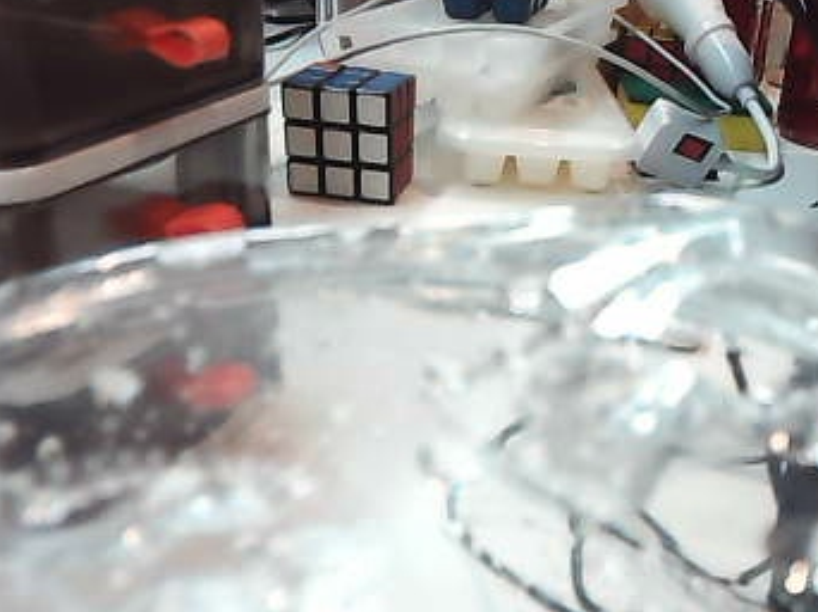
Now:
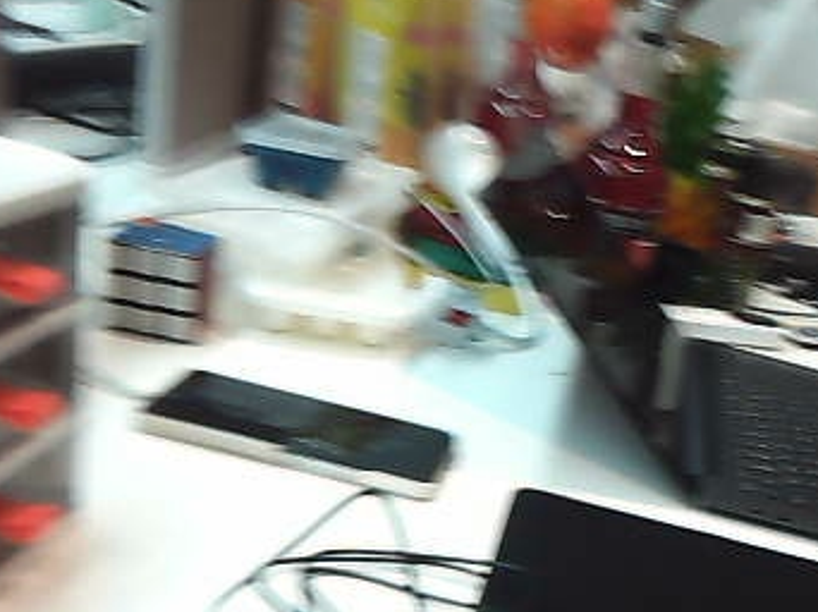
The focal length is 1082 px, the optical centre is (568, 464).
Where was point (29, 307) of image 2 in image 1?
[189, 85]
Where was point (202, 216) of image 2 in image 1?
[388, 49]
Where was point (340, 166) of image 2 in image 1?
out of view
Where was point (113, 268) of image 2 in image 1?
[295, 119]
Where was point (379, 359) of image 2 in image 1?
[605, 204]
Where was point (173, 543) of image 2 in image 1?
[398, 414]
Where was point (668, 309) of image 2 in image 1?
out of view
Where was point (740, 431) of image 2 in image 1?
out of view
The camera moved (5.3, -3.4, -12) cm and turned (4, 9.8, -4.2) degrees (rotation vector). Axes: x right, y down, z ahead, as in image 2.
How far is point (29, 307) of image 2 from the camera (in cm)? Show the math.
Same point in image 1: (189, 85)
Lens distortion: small
Without the rotation = (189, 85) rotated by (-4, -9.8, 4.2) degrees = (7, 108)
Shift in y = 108 - 307 = -199 px
Pixels from centre = 108 - 464 = -356 px
Depth = (focal length · move down - pixels from centre · move ahead) / shift = (1082 · (-3.4) - (-356) · (-12)) / (-199) = (-3678.8 - 4272) / (-199) = -7950.8 / (-199) = 40.0 cm
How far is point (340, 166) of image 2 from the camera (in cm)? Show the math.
Same point in image 1: out of view, so can't triangulate
Depth ≈ 76.2 cm
